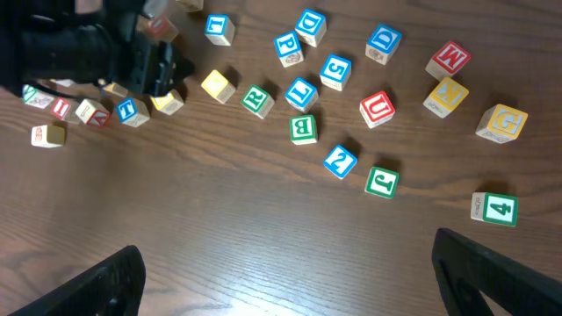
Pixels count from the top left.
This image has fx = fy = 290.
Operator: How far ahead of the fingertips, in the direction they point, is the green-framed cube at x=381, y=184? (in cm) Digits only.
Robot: 20.6
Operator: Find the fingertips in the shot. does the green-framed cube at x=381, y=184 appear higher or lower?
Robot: higher
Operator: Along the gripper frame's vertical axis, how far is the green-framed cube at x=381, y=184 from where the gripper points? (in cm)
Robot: 9.0 down
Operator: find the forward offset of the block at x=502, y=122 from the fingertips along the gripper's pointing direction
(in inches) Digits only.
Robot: 8.5
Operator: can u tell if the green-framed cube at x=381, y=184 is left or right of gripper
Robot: right
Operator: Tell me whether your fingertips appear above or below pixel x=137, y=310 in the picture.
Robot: above
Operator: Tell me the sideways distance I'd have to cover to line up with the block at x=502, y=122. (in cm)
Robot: 23.6 to the right
